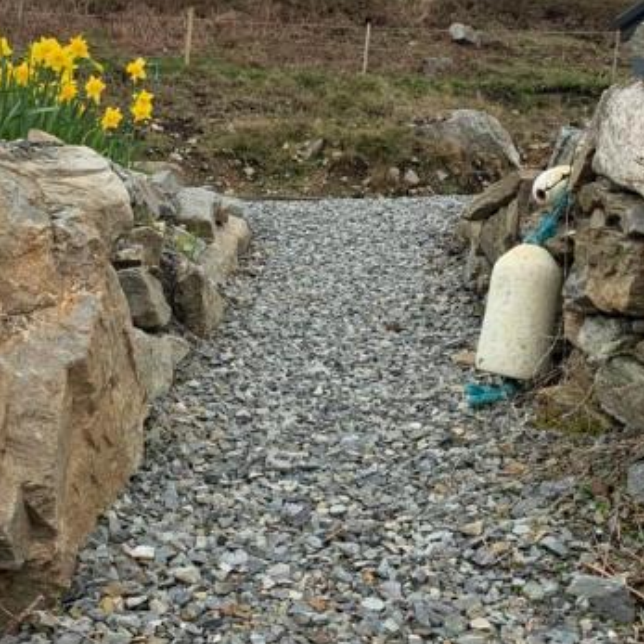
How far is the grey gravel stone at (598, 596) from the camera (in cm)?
367.6
